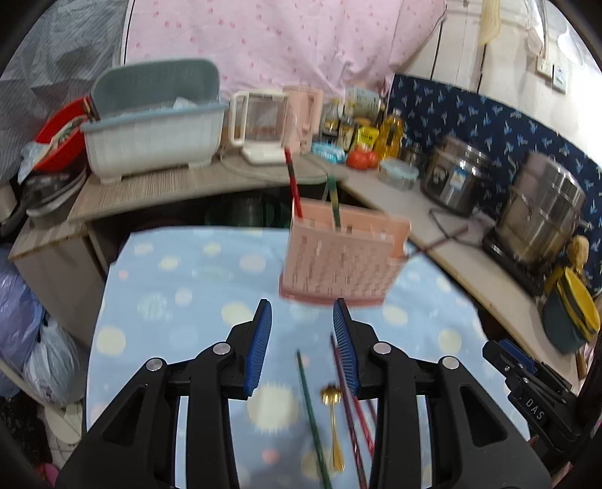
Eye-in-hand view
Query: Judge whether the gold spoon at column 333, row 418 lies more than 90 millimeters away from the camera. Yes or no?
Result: yes
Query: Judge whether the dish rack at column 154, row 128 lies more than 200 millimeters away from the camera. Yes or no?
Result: yes
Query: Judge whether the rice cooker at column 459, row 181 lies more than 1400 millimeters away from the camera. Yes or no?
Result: no
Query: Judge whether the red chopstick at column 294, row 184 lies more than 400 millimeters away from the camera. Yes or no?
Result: no
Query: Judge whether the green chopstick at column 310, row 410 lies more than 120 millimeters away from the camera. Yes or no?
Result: yes
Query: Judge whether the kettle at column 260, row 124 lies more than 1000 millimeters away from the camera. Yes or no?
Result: no
